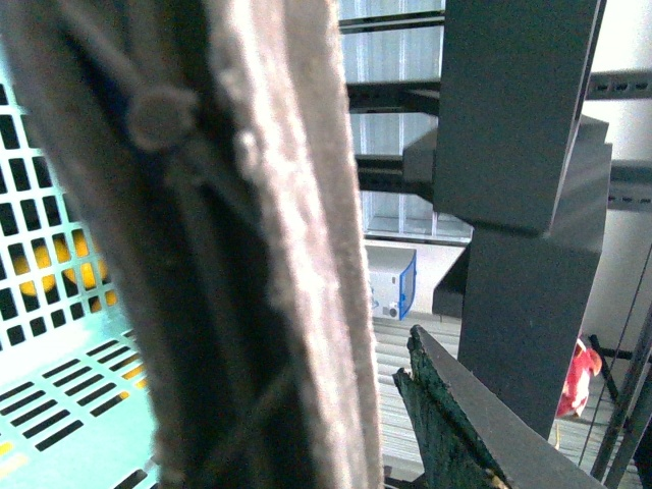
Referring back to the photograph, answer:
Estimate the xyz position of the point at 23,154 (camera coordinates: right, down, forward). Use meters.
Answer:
(-0.189, -0.060, 0.252)

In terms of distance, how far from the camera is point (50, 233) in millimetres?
275

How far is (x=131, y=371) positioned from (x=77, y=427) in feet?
0.156

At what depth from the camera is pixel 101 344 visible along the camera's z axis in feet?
1.010

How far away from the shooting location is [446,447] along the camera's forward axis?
0.250 feet

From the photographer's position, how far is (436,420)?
0.079 meters

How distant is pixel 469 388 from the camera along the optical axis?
0.250ft

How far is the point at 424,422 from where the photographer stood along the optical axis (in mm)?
86

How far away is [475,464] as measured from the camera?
0.066 m

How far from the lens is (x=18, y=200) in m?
0.254

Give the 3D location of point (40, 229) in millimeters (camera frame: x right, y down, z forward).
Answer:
(-190, -14, 268)

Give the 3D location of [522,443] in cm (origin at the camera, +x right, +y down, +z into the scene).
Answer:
(3.2, 3.1, 6.5)

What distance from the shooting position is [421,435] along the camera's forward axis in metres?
0.090

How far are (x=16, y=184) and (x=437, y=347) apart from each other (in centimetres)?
28.1
